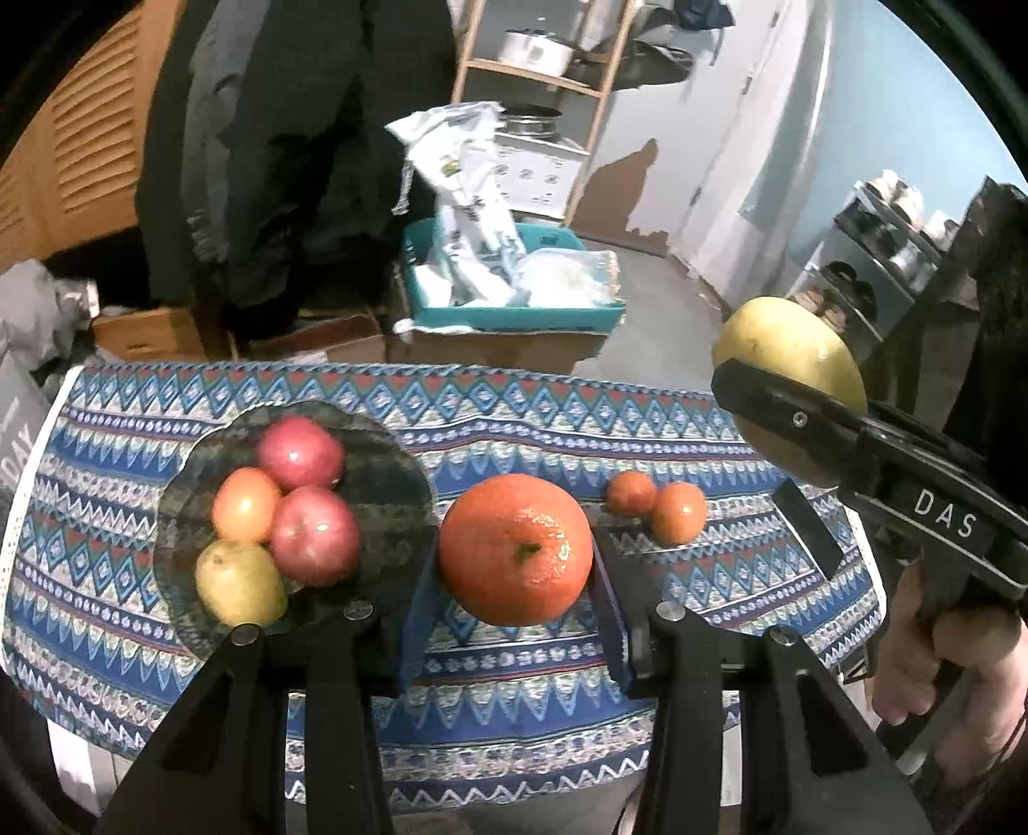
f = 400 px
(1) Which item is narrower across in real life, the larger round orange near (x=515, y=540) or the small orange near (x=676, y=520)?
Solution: The larger round orange
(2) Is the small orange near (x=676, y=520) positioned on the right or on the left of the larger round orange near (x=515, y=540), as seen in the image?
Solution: Right
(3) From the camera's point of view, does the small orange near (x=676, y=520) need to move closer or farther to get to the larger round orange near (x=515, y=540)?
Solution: Closer
